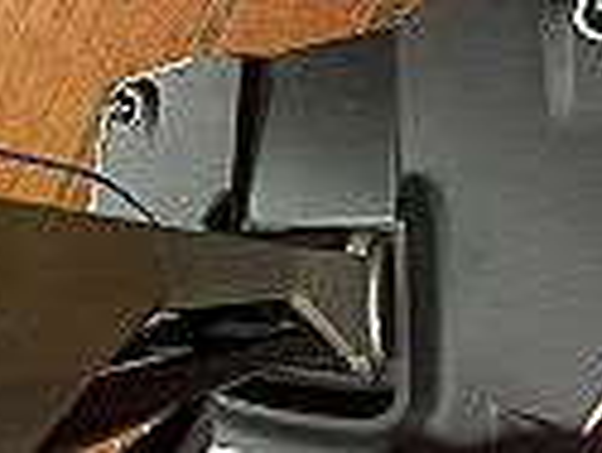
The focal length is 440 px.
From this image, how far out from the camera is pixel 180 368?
0.19m

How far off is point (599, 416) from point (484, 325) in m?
0.10

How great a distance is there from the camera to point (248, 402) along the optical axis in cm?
41.6

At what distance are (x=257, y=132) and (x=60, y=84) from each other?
787 mm

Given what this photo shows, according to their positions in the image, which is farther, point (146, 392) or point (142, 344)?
point (142, 344)

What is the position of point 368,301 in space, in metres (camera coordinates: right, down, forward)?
(0.050, 0.055, 0.322)

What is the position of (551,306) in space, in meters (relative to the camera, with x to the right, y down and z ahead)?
(0.200, 0.064, 0.354)

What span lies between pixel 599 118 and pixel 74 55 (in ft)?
3.56

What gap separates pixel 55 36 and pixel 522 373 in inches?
47.57

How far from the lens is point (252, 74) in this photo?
536 mm

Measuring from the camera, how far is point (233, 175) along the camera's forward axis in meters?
0.50

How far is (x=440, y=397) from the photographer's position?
1.184ft

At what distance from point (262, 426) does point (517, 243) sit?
0.949 feet

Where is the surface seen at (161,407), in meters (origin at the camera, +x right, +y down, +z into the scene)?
(-0.055, 0.071, 0.169)

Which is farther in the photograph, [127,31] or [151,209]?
[127,31]

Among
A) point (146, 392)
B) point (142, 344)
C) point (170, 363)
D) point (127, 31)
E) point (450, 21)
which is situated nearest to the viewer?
point (146, 392)

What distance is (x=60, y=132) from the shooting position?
1.05 metres

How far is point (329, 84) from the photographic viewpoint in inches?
20.18

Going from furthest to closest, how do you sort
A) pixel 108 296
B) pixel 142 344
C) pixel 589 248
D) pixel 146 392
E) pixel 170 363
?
pixel 589 248, pixel 142 344, pixel 170 363, pixel 146 392, pixel 108 296

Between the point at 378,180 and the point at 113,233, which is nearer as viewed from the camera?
the point at 113,233

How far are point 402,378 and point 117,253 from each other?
11.21 inches

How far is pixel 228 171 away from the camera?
19.56 inches

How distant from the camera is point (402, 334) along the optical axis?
35.9 centimetres
